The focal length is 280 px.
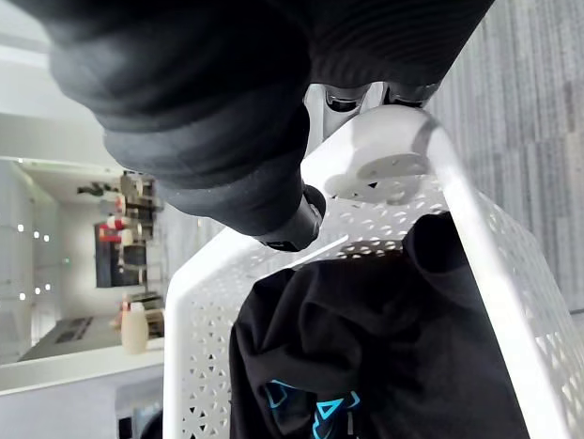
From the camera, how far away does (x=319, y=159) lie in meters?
0.126

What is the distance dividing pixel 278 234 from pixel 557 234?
716 millimetres

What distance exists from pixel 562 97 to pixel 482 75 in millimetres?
185

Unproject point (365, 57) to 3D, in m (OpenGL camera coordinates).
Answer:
(0.020, 0.044, -0.079)

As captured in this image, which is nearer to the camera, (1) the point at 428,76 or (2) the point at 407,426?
(1) the point at 428,76

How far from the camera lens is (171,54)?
1.61 inches

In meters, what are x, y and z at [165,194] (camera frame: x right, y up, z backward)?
(-0.028, 0.006, -0.063)

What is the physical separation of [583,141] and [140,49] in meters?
0.763

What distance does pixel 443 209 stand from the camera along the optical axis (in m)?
0.151

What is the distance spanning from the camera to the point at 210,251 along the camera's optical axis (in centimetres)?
21.2

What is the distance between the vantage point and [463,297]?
0.442ft

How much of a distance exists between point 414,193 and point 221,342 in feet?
0.699

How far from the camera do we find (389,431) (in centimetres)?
16.7

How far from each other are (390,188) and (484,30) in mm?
808

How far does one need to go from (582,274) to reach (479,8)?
27.80 inches

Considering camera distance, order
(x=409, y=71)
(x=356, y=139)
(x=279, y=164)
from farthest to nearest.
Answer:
(x=356, y=139) > (x=409, y=71) > (x=279, y=164)

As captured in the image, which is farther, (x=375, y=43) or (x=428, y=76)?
(x=428, y=76)

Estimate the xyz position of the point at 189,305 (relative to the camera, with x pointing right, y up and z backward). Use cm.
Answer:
(-9.3, -7.8, -25.1)

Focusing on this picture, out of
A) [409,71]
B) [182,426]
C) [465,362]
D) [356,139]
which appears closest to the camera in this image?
[409,71]

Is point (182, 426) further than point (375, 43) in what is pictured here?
Yes

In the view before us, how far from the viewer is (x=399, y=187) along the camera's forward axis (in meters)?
0.139

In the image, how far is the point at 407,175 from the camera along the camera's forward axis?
128mm

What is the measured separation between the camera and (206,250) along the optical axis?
8.57 inches
